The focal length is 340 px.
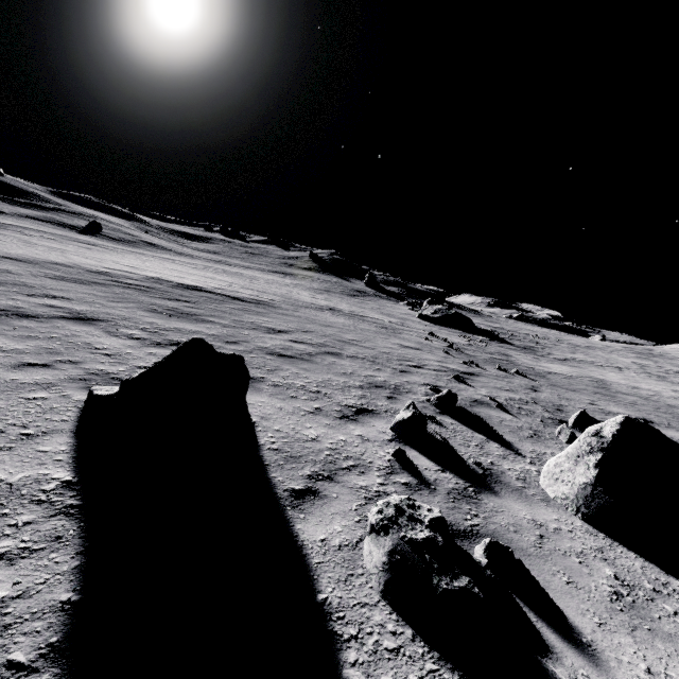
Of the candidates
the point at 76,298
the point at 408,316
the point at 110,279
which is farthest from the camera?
the point at 408,316

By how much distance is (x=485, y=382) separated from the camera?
11.0 m

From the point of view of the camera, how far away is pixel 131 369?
17.1 feet

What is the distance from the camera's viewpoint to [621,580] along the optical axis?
3.17 meters

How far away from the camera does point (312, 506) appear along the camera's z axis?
3.12 m

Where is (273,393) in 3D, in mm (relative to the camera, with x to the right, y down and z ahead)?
(-1118, 904, 5727)

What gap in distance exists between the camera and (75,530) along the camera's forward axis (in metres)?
2.26

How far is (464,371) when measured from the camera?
11.9 metres

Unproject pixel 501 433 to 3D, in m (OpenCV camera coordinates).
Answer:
(3.14, 1.82, 6.60)

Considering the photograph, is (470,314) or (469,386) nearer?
(469,386)

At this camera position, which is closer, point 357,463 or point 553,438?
point 357,463

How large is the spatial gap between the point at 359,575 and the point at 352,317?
18159 millimetres

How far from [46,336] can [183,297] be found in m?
7.60

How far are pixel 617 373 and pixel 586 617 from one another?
94.4ft

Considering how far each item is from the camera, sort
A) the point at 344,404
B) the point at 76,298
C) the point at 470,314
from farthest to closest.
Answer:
the point at 470,314 → the point at 76,298 → the point at 344,404

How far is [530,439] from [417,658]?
18.7ft

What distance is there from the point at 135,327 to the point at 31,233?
75.6 feet

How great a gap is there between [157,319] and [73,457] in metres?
6.53

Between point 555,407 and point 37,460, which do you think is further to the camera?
point 555,407

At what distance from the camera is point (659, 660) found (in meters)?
2.41

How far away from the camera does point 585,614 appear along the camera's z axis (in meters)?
2.66

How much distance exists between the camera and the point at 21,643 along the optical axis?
1601 mm

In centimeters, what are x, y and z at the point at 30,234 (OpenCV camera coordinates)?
(-1997, -675, 2192)
